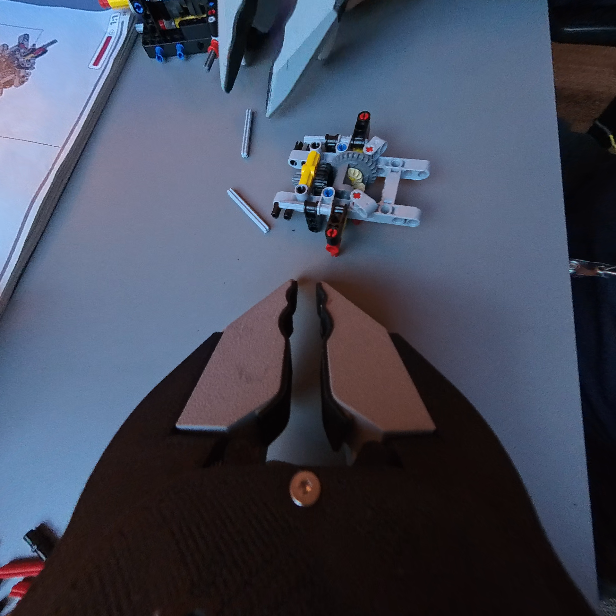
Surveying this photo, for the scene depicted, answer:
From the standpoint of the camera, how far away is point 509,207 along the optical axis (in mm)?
167

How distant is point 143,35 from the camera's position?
19.6 centimetres

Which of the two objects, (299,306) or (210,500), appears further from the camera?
(299,306)

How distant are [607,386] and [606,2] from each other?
0.353m

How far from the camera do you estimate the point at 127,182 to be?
0.175m

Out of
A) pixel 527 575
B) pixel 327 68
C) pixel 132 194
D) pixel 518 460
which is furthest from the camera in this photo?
pixel 327 68

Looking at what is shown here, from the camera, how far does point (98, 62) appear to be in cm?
19.5

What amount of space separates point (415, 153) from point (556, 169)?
0.308 ft

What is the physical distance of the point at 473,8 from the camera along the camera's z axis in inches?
8.36

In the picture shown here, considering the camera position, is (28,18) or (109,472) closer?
(109,472)

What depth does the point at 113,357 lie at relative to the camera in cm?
14.6

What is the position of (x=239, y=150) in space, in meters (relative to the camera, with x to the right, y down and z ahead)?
(-0.048, -0.109, 0.180)

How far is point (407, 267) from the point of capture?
6.24 inches

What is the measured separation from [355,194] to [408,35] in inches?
6.97

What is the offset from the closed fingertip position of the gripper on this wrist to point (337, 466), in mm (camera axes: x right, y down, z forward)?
(6, 48, -99)

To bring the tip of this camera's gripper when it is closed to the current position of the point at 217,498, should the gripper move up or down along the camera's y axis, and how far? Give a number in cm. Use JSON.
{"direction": "down", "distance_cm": 5.1}

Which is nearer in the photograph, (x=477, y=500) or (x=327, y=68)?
(x=477, y=500)

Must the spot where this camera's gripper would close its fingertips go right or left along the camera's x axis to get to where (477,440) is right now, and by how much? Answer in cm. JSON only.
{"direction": "right", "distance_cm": 4.1}

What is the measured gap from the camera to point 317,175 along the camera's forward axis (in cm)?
15.2

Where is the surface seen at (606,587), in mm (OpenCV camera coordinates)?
(241, 226, 209)

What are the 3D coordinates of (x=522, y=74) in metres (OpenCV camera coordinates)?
(0.161, -0.176, 0.194)

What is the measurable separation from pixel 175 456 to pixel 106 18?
0.331m

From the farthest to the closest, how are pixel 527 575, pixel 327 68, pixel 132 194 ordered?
1. pixel 327 68
2. pixel 132 194
3. pixel 527 575

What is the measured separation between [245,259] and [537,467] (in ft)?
0.635

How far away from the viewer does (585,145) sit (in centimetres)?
29.8

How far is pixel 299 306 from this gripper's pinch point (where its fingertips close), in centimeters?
1.5

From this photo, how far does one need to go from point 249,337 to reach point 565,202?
1.060ft
